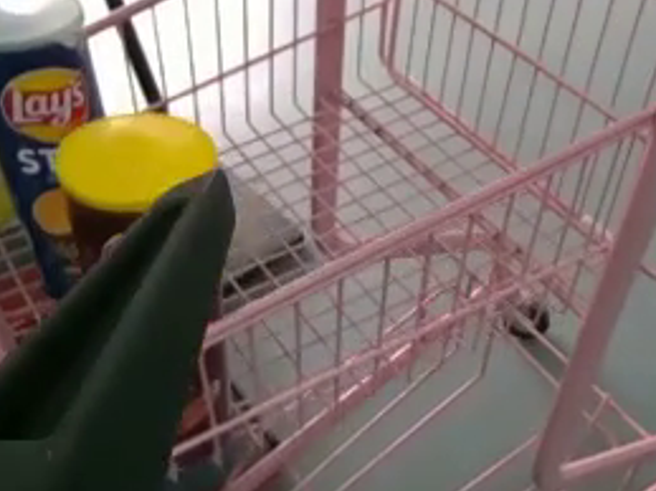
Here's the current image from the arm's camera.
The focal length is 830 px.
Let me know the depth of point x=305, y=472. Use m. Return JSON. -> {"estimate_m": 1.100}
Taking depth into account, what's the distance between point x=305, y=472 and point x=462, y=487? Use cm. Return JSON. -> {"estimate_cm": 20.4}
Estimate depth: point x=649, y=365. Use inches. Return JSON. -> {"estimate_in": 48.2}
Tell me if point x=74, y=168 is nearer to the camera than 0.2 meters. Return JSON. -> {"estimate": false}
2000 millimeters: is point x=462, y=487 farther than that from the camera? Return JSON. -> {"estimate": false}
